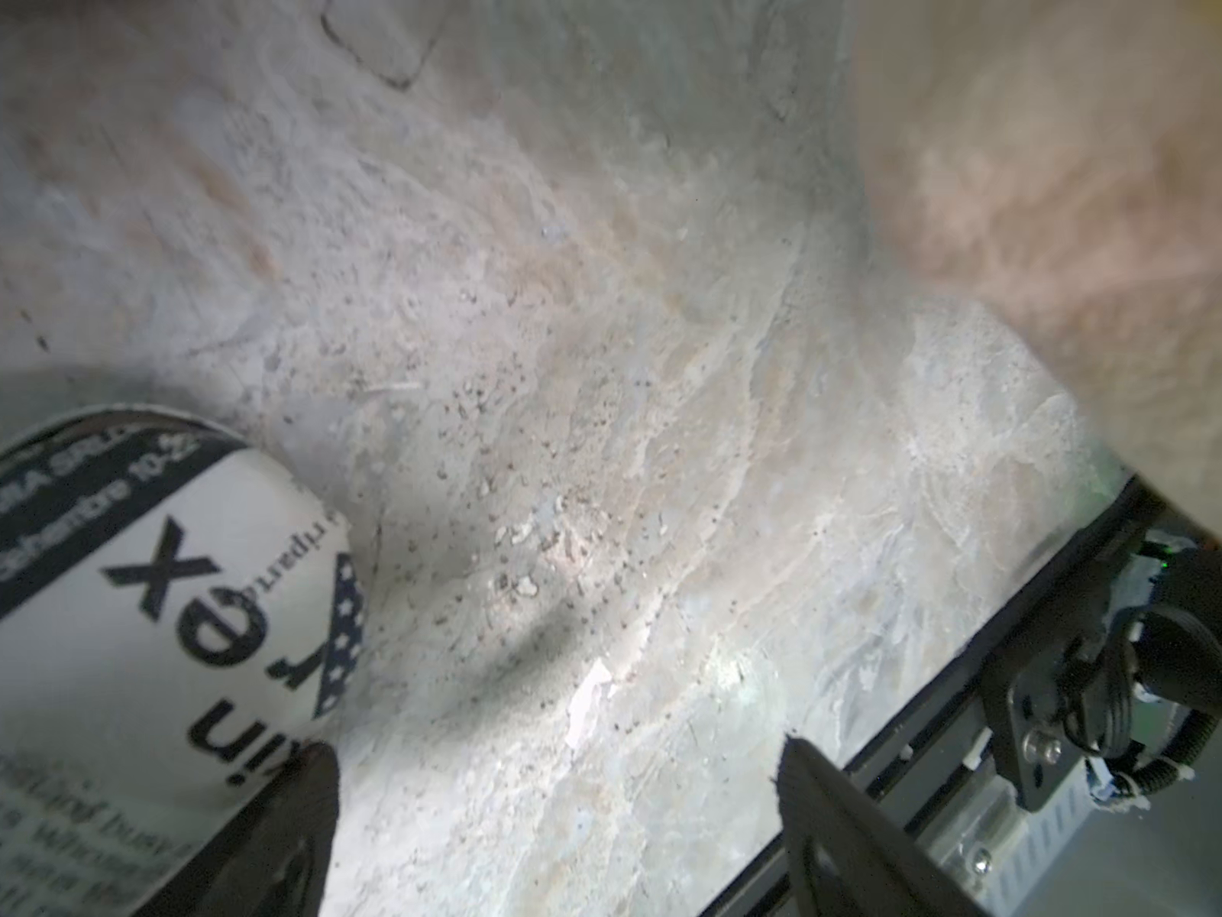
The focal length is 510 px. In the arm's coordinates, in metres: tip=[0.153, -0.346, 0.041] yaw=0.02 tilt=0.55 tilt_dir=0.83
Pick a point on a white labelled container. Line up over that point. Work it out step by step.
White labelled container: pixel (93, 605)
Where the gripper would land: (505, 683)
Offset right in the picture ≈ -0.064 m
Offset up in the picture ≈ 0.037 m
Picture right, in the arm's axes = (cos(yaw), sin(yaw)) = (cos(0.02), sin(0.02)) = (1.000, 0.020)
Picture up, in the arm's axes = (-sin(yaw), cos(yaw)) = (-0.020, 1.000)
Move = offset right × picture right + offset up × picture up = -0.064 × (1.000, 0.020) + 0.037 × (-0.020, 1.000) = (-0.065, 0.036) m
New position = tip + move = (0.153, -0.346) + (-0.065, 0.036) = (0.088, -0.310) m
Length of the move = √((-0.065)² + 0.036²) = 0.074 m
Lined up already (within 0.02 m)? 0.074 ≥ 0.02, so no
